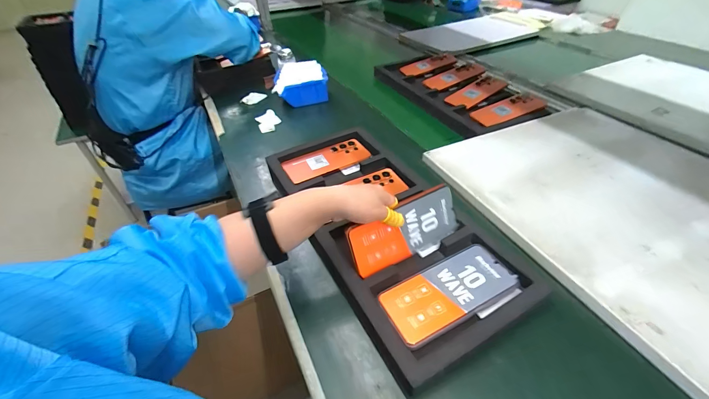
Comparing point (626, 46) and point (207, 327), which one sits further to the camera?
point (626, 46)

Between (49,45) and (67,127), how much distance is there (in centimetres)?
32.2

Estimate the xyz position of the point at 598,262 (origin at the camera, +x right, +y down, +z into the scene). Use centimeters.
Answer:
(32.7, 8.4, 42.5)

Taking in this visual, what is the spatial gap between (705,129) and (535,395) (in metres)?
0.77

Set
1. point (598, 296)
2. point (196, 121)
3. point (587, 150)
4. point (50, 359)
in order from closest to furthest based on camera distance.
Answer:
point (50, 359)
point (598, 296)
point (587, 150)
point (196, 121)

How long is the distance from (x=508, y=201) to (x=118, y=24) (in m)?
0.98

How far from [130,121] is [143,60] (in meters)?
0.18

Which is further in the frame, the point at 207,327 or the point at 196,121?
the point at 196,121

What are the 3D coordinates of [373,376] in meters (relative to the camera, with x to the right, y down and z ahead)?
(0.022, 0.198, 0.356)

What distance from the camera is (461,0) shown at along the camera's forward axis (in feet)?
5.33

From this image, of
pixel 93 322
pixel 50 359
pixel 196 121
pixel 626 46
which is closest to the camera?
pixel 50 359

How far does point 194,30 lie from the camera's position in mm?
815

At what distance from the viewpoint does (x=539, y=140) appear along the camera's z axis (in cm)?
66.0

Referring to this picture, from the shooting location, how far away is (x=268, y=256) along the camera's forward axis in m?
0.38

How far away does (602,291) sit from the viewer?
0.40 m

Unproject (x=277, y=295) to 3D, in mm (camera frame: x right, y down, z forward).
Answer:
(-106, 132, 437)

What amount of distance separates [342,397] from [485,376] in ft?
0.52

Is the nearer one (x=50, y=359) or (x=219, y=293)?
(x=50, y=359)

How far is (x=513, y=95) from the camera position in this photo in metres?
0.80

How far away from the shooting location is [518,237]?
474 millimetres

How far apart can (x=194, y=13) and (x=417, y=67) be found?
0.64 metres

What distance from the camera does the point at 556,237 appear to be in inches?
18.32

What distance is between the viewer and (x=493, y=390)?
33.9 centimetres
